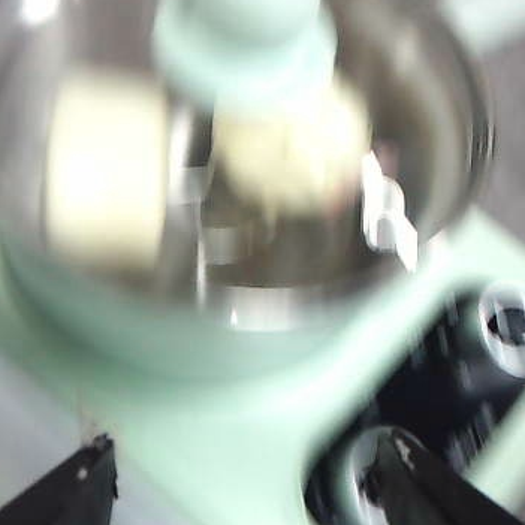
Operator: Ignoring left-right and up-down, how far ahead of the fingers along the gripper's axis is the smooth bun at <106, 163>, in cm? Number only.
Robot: 10.5
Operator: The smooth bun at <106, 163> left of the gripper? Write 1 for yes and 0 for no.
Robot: 1
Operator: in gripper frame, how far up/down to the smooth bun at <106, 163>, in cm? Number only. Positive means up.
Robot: 3.5
